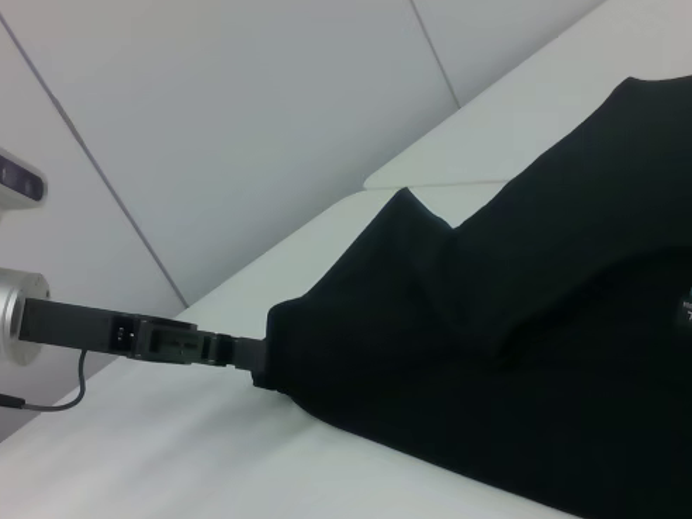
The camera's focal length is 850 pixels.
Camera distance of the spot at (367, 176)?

approx. 0.961 metres

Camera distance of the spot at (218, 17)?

approx. 0.869 metres

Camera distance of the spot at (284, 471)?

approx. 0.459 metres

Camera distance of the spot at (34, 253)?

approx. 0.812 metres

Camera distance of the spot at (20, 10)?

approx. 0.788 metres

